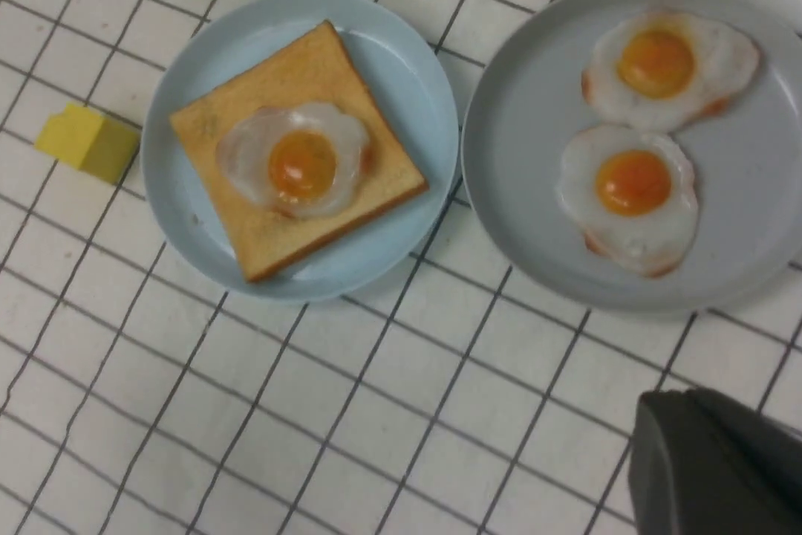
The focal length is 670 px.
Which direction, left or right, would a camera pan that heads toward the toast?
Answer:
left
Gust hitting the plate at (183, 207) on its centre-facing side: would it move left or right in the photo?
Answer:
left
